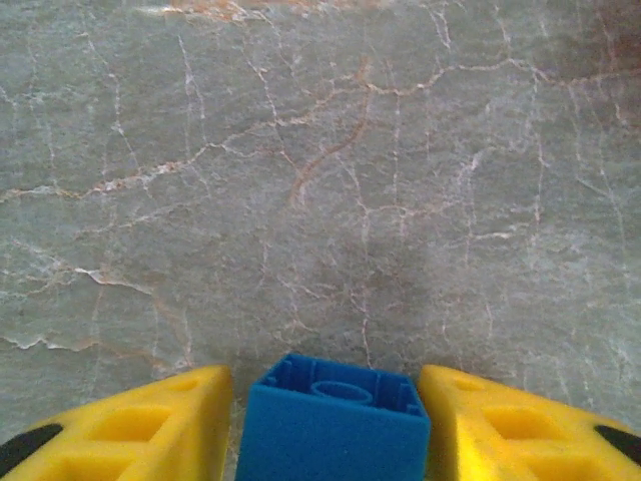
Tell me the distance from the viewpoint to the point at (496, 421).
~7 centimeters
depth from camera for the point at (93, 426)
~6 centimeters
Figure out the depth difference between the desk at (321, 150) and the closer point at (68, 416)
~4 centimeters
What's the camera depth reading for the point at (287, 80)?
~11 centimeters
